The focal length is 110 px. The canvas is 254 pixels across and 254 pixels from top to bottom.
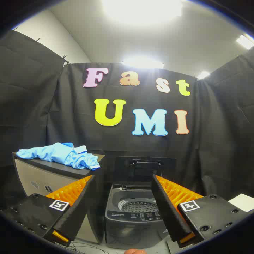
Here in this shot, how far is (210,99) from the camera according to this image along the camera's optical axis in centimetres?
95.7

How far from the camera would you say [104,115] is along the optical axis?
3.733 ft

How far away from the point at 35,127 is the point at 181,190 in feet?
3.74

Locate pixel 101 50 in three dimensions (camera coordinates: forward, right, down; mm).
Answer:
(1671, -490, -1706)

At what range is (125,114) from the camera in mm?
1158

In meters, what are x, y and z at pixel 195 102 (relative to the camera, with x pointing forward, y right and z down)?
(1.119, 0.797, -0.336)

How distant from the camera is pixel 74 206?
0.06m

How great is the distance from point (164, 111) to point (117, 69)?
78.1 cm

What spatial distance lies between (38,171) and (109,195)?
0.39 metres

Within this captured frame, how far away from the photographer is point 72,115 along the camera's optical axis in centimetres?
103.3

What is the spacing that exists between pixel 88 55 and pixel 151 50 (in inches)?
49.80

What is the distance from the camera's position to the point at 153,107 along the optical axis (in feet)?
3.77

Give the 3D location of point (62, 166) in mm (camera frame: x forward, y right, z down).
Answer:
(336, -233, 162)

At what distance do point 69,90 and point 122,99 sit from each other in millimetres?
592

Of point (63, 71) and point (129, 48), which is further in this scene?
point (129, 48)

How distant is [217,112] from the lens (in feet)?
2.88

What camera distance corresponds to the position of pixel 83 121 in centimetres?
106.7

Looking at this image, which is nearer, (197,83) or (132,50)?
(197,83)

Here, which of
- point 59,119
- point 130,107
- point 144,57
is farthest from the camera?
point 144,57

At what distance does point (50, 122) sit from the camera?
933 millimetres

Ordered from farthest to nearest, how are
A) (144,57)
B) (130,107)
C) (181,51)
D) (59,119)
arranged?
(144,57)
(181,51)
(130,107)
(59,119)

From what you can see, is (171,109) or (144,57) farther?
(144,57)

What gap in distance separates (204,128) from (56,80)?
174.0cm
